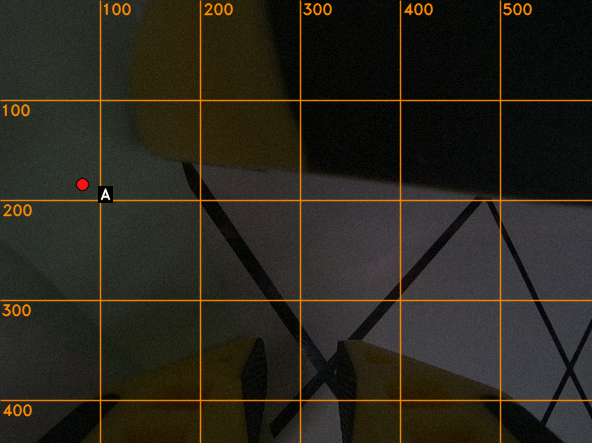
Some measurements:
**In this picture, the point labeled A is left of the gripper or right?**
left

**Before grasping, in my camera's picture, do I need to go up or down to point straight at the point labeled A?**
up

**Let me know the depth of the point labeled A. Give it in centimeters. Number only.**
7.6

